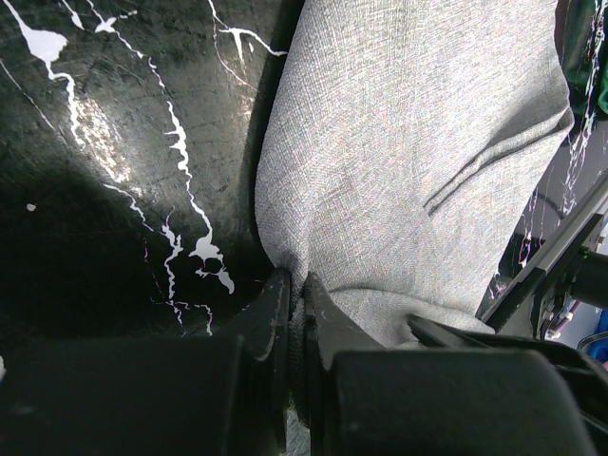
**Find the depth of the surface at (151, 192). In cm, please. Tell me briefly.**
Somewhere near 11.1 cm.

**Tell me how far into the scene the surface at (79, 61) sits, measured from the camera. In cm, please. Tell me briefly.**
Estimated at 9.1 cm.

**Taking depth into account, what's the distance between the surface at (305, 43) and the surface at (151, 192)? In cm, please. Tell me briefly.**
About 7.0 cm apart.

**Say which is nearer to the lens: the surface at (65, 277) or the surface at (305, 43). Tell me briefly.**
Should be the surface at (65, 277).

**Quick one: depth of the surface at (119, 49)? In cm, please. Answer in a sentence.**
The camera is 9.6 cm from the surface at (119, 49).

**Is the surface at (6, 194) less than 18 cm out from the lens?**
yes

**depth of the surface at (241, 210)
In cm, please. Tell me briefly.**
Somewhere near 13.3 cm.

